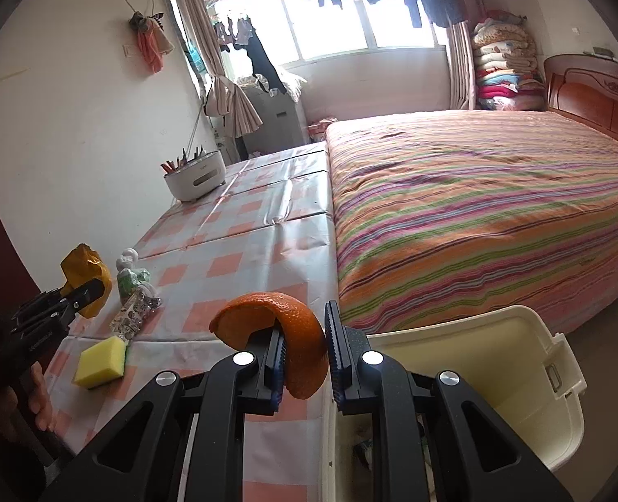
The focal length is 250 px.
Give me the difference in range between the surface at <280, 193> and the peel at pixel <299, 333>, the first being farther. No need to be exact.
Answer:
approximately 49 centimetres
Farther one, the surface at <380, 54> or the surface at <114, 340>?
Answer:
the surface at <380, 54>
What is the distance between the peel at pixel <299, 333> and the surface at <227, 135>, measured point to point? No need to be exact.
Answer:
approximately 199 centimetres
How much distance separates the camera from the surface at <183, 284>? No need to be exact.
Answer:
approximately 37 centimetres
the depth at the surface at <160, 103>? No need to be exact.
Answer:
approximately 100 centimetres
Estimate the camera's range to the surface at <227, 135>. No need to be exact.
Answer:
approximately 174 centimetres
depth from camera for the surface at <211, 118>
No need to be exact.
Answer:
approximately 156 centimetres
